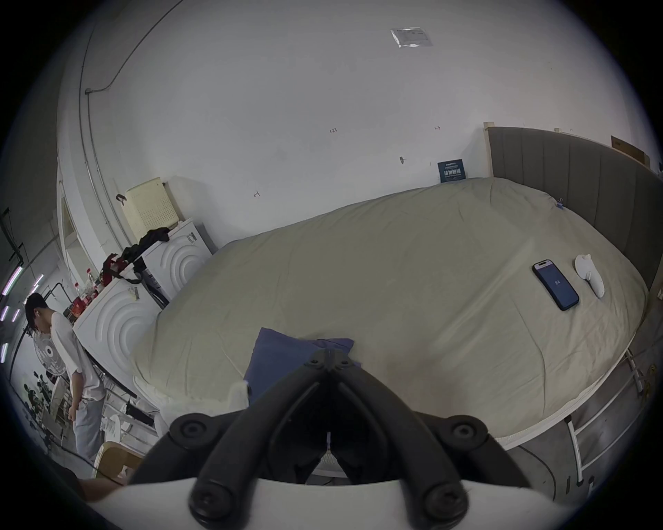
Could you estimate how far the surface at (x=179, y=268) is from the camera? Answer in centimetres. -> 111.6 centimetres
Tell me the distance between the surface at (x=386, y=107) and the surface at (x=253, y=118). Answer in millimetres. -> 814 millimetres
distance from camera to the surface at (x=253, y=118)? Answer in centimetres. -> 95.6 centimetres
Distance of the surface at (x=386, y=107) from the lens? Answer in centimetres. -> 85.2 centimetres
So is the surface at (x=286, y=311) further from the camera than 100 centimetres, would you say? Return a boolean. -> false
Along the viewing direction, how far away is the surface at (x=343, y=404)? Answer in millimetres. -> 74 millimetres
